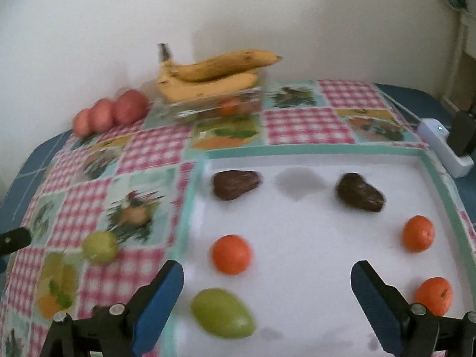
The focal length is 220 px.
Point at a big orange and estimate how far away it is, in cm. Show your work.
Location: (231, 253)
Opposite edges: (224, 236), (239, 273)
Span in the image = sqrt((239 - 224)**2 + (273 - 236)**2) = 40 px
True span ~ 3.4 cm
Distance = focal length * true span / span in the image = 220 * 3.4 / 40 = 18.7 cm
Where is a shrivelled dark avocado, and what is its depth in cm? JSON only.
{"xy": [353, 188], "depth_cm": 21.0}
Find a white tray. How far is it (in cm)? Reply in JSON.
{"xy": [308, 243], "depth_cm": 21.1}
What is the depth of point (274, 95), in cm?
40.4
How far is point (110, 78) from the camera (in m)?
0.39
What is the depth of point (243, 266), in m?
0.18
